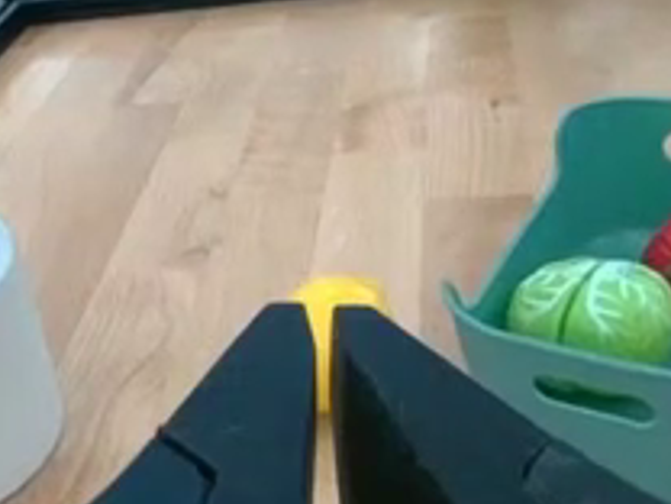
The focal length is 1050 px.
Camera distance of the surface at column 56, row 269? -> ~18.5 inches
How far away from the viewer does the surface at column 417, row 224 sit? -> ~18.3 inches
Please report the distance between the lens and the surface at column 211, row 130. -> ~22.4 inches
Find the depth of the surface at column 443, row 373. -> ~3.5 inches
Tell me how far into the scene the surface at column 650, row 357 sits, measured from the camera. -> ~13.2 inches
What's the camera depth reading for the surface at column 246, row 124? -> ~22.5 inches
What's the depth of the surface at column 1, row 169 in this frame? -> ~22.1 inches
